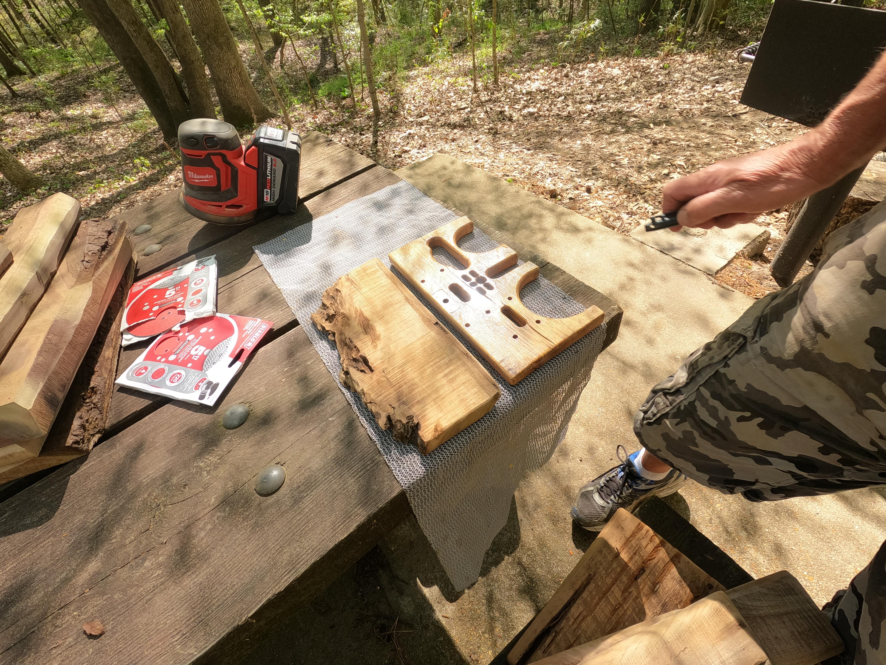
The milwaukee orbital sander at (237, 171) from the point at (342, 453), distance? Approximately 20.4 inches
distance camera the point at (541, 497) Approximately 35.5 inches
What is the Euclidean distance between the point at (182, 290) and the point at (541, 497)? Approximately 27.6 inches
